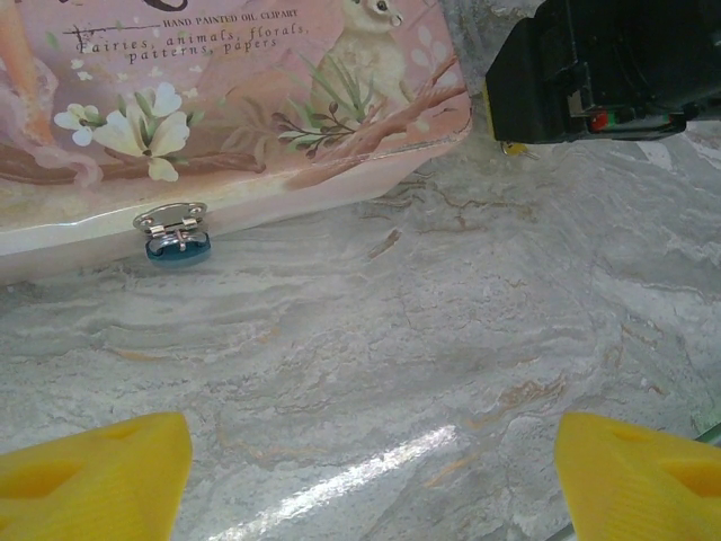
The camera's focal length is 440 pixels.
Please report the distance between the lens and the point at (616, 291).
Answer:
30.2 cm
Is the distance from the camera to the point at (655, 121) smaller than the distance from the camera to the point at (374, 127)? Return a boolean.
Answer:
false
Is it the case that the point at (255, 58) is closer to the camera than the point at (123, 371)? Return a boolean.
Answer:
true
